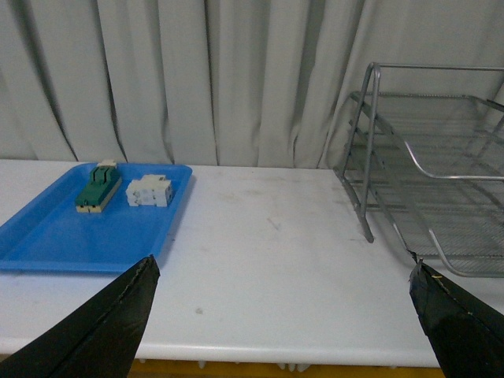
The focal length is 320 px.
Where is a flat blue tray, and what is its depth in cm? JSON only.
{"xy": [47, 244], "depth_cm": 50.7}
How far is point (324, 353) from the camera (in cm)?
36.1
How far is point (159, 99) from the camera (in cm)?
67.0
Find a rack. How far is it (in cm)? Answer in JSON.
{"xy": [367, 205], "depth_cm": 60.9}
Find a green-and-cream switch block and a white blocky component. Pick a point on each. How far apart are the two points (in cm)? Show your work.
Green-and-cream switch block: at (98, 187), depth ~ 61.2 cm
White blocky component: at (150, 190), depth ~ 59.4 cm
Offset in the image plane ~ 10.8 cm
Depth offset = 61.2 - 59.4 = 1.8 cm
Total distance = sqrt(offset in the image plane**2 + depth offset**2) = sqrt(10.8**2 + 1.8**2) = 10.9 cm
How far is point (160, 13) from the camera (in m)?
0.573
